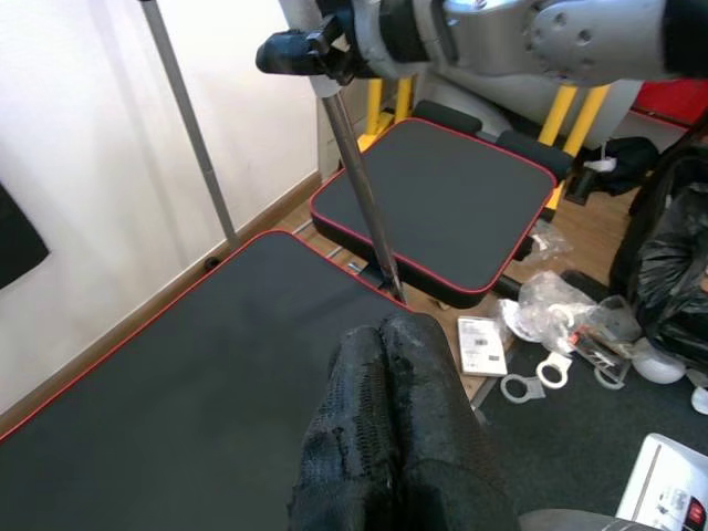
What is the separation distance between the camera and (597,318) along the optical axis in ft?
3.49

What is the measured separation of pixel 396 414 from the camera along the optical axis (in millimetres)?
70

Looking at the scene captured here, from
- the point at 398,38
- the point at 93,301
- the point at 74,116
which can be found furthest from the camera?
the point at 93,301

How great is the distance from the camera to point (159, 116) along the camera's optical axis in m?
0.83

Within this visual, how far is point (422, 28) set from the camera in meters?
0.25

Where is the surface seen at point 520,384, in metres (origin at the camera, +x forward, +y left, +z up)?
(0.963, -0.338, -0.262)

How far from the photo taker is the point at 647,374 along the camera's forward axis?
984 millimetres

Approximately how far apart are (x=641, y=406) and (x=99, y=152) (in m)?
1.18

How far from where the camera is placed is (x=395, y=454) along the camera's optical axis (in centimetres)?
6.5

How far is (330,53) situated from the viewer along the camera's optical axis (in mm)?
282

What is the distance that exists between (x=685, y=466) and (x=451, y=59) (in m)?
0.98

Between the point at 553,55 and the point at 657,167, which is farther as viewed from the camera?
the point at 657,167

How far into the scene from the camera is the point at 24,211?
715mm

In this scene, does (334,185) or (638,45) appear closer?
(638,45)

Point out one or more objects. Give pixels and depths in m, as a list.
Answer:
- litter (541, 332): 1.024 m

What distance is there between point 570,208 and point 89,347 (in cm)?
133.1

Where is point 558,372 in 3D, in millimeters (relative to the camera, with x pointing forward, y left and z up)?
(981, -426, -240)

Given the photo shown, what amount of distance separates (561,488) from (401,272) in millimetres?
588
